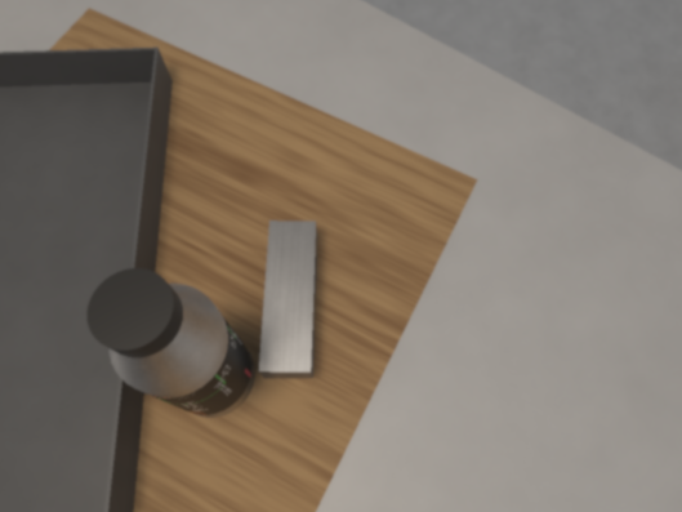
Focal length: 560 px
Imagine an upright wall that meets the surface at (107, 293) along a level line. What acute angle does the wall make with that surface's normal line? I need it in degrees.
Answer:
0 degrees
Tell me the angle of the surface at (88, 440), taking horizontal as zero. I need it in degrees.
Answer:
0 degrees
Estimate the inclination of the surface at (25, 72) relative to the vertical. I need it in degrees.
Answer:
0 degrees
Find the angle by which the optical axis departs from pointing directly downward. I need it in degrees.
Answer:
22 degrees
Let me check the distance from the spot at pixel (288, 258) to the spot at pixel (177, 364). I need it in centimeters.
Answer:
12.3 cm
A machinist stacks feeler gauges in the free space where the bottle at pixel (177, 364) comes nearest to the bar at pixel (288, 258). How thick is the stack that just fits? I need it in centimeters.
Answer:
0.5 cm
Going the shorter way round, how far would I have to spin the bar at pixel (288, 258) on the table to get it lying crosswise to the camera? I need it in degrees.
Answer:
89 degrees
